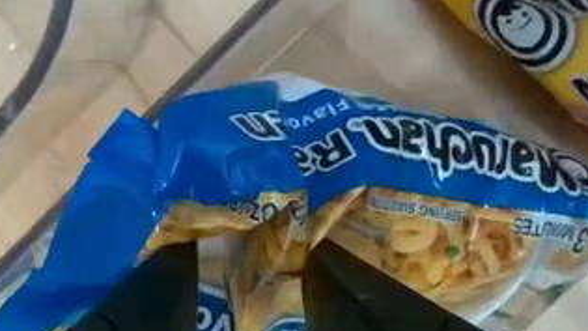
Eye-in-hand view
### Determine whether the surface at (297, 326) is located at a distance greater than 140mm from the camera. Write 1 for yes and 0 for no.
0

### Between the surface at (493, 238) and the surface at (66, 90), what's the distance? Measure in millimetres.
About 127mm apart.

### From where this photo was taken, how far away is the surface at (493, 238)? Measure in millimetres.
Roughly 125mm from the viewpoint.

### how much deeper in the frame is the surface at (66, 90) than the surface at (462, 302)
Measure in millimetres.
It's 51mm deeper.

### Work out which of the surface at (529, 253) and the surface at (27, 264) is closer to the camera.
The nearer one is the surface at (529, 253).

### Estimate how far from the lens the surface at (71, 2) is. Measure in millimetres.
Around 174mm.

